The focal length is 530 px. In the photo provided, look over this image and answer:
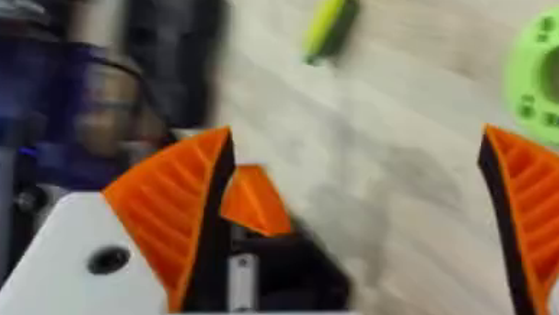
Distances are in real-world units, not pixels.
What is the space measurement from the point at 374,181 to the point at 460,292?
0.135m

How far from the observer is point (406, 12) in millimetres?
453

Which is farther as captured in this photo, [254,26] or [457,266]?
[254,26]

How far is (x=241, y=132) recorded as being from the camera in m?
0.795

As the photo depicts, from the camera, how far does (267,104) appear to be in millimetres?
711

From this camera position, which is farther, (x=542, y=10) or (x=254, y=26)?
(x=254, y=26)

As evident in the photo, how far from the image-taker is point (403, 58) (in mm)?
463

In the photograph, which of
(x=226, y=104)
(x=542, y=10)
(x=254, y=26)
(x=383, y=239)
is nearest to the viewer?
(x=542, y=10)

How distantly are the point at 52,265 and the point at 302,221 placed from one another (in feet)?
1.753

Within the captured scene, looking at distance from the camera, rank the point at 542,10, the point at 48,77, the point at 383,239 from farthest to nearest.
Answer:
1. the point at 48,77
2. the point at 383,239
3. the point at 542,10

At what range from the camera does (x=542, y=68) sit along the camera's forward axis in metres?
0.324

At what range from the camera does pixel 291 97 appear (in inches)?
25.69

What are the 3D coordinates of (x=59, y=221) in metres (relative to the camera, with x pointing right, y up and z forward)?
(-0.051, -0.015, 0.133)

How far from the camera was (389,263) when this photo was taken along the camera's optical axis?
1.663 feet

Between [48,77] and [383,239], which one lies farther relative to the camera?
[48,77]

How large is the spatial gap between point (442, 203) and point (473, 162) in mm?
50

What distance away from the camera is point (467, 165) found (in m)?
0.408

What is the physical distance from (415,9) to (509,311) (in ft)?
0.839

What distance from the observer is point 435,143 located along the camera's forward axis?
17.21 inches

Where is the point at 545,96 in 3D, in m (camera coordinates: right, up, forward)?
(0.171, 0.039, 0.322)

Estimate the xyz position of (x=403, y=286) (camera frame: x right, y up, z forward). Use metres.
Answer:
(0.115, -0.119, 0.490)

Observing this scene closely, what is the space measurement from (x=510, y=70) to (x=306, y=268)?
0.349 m

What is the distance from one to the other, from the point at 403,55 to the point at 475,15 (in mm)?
88
